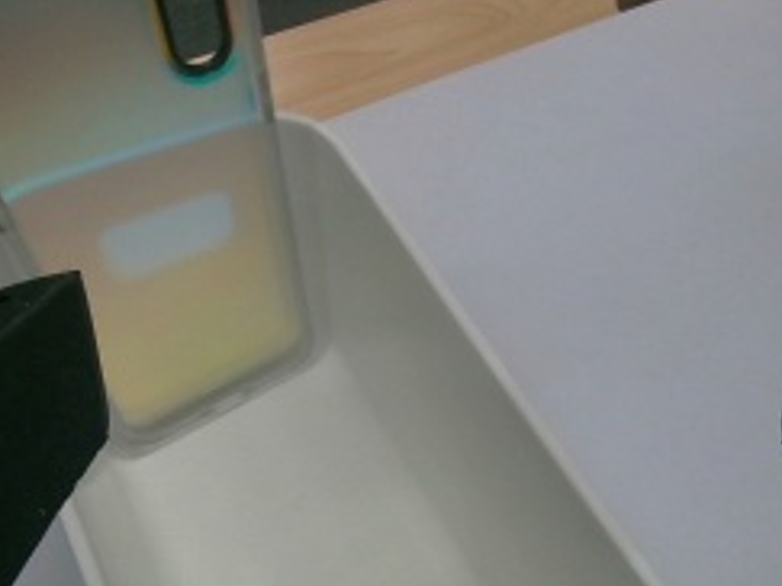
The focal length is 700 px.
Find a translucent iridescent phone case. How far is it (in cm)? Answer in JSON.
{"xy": [88, 75], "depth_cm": 15.9}
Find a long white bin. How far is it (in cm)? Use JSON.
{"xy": [368, 584], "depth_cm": 21.9}
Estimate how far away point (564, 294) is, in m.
0.29
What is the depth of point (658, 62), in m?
0.38
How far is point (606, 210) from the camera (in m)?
0.32
